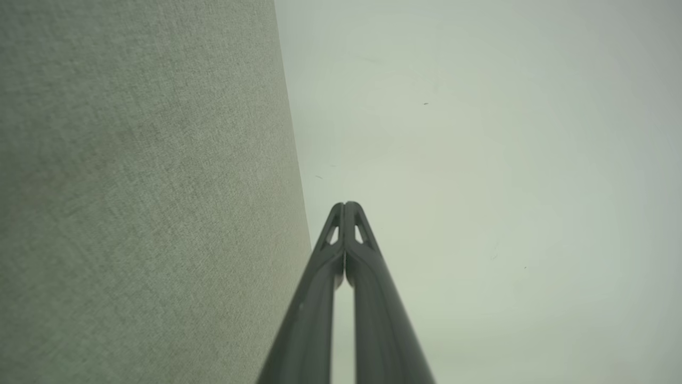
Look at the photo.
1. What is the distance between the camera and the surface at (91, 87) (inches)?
5.1
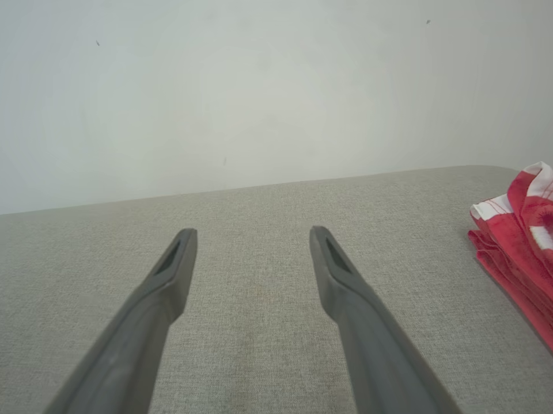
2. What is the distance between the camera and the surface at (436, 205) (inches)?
12.8
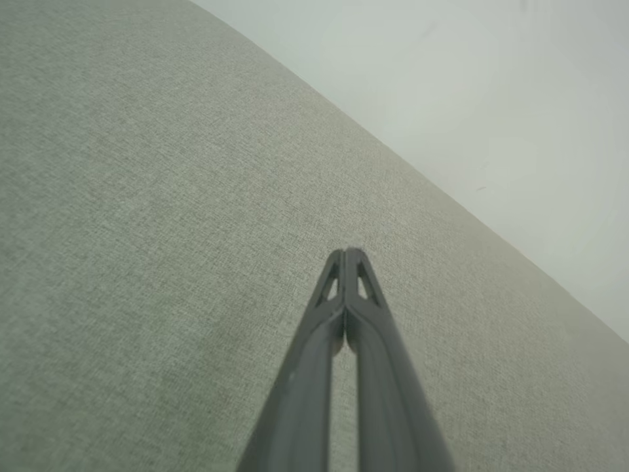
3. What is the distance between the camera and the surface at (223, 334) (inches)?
6.3
